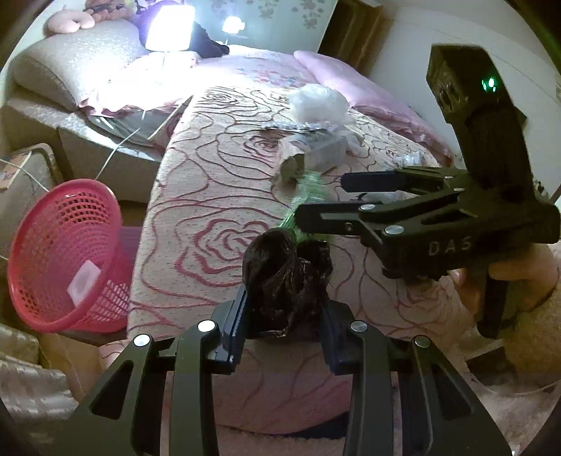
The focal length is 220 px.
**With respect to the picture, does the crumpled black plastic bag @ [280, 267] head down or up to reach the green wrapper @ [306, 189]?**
up

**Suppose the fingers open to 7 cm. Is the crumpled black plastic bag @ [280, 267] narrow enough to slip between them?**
yes

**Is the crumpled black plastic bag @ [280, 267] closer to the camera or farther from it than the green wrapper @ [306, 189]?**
closer

